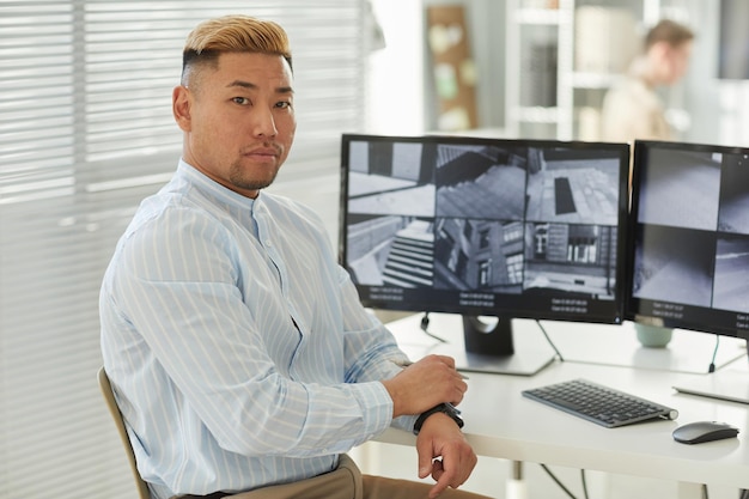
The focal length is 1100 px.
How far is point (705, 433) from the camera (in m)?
1.919
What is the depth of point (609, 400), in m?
2.082
